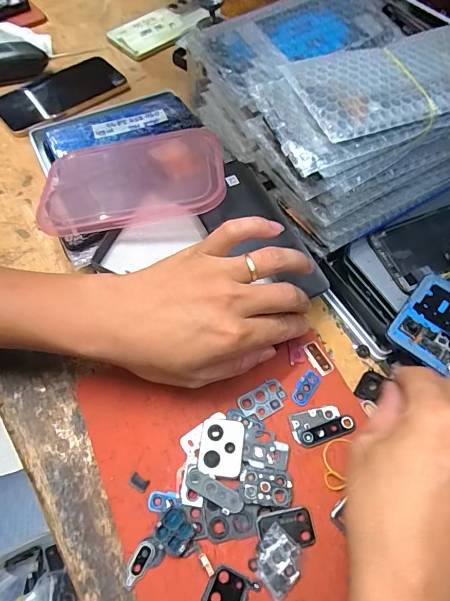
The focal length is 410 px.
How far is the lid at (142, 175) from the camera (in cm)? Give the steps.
Opposite edges: (38, 203), (224, 169)
Physical size ≈ 18.0 cm
Size in pixels = √((224 - 38)² + (203 - 169)²) = 189 px
Depth = focal length × physical size / size in pixels = 410 × 18.0 / 189 = 39.0 cm
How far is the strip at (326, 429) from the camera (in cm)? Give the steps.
Opposite edges: (300, 441), (353, 421)
Physical size ≈ 4.3 cm
Size in pixels = √((353 - 300)² + (441 - 421)²) = 57 px
Depth = focal length × physical size / size in pixels = 410 × 4.3 / 57 = 30.9 cm
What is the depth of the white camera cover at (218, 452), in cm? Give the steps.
Opposite edges: (222, 418), (222, 478)
Physical size ≈ 4.4 cm
Size in pixels = 478 - 418 = 60 px
Depth = focal length × physical size / size in pixels = 410 × 4.4 / 60 = 30.1 cm
